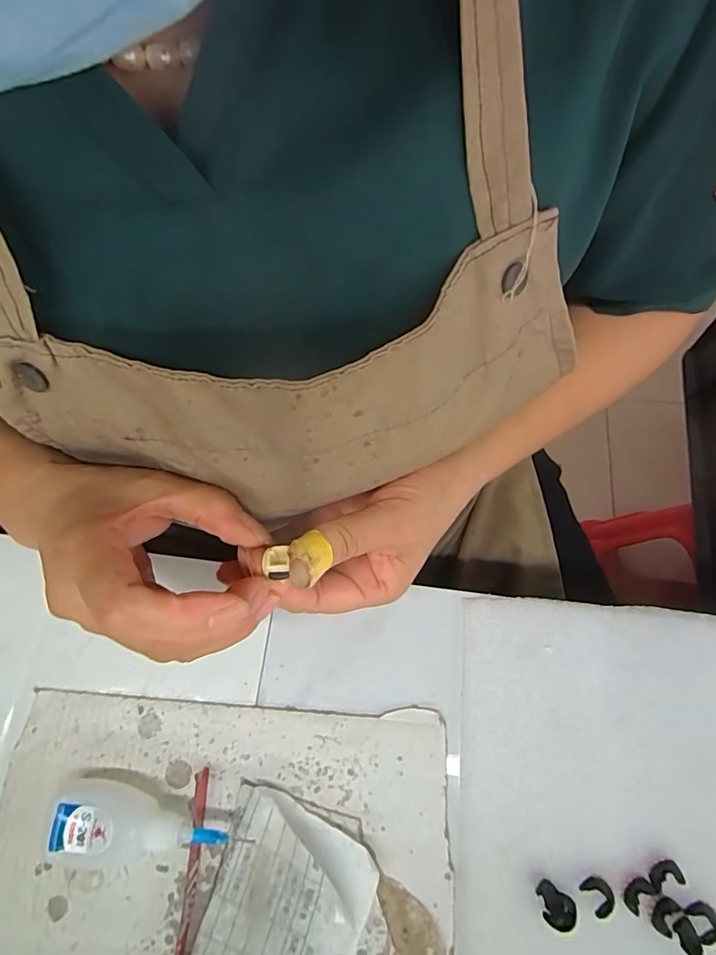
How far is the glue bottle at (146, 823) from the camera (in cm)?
24.5
